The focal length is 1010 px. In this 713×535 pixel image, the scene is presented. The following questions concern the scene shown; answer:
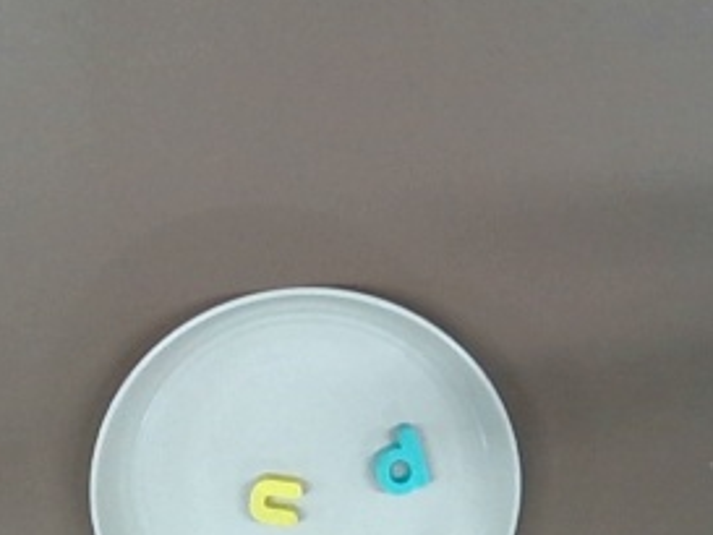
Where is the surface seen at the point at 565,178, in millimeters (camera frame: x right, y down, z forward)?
(95, -41, 466)

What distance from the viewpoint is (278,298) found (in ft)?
1.491

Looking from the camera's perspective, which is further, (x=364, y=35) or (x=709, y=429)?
(x=709, y=429)

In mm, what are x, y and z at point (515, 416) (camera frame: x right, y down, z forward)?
(76, 71, 487)

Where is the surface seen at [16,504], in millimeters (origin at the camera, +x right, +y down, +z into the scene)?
(-163, 114, 479)

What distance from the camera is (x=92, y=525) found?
1.497 ft

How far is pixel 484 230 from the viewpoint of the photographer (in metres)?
0.468

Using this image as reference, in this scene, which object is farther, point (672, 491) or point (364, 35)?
point (672, 491)

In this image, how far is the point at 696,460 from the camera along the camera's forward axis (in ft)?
1.634

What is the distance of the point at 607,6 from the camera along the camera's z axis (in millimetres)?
453

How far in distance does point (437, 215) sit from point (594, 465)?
14.7cm

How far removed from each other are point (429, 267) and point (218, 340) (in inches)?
4.05

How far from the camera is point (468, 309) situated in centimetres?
47.5

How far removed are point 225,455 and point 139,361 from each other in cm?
6.0

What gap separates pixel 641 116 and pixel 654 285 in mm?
80

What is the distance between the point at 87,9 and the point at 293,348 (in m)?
0.177

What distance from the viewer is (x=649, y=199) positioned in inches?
18.55

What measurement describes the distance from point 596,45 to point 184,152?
19.1cm

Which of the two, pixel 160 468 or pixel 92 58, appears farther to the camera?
pixel 160 468

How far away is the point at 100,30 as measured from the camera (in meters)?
0.439

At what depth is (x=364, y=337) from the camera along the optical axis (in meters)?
0.469
